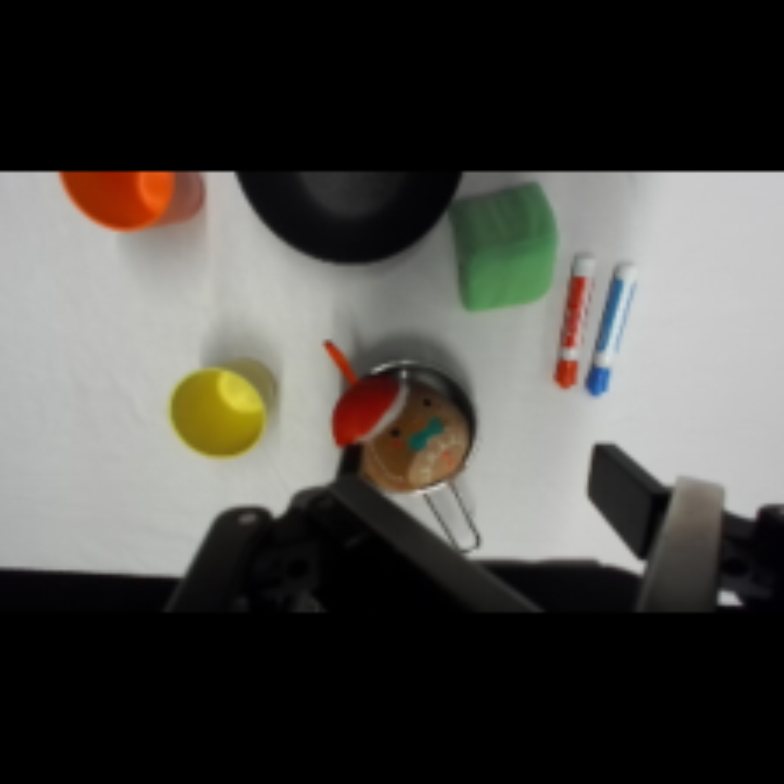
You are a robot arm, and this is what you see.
please estimate depth for the yellow cup near column 218, row 411 The distance from the camera to the yellow cup near column 218, row 411 is 16.5 inches.
Estimate the camera's range to the black bowl. Seen from the camera, the black bowl lies at a depth of 14.9 inches.
Any idea how far the silver pan near column 460, row 390 is from the green block near column 505, row 246? The 3D distance between the silver pan and the green block comes to 5.0 inches.
Can I get the width of the yellow cup near column 218, row 411? From the image, the width of the yellow cup near column 218, row 411 is estimated at 3.6 inches.
depth of the green block Looking through the camera, the green block is about 13.7 inches away.
Of the orange cup near column 124, row 197 and the red marker, which has the smaller depth? Between the orange cup near column 124, row 197 and the red marker, the lens is nearest to the orange cup.
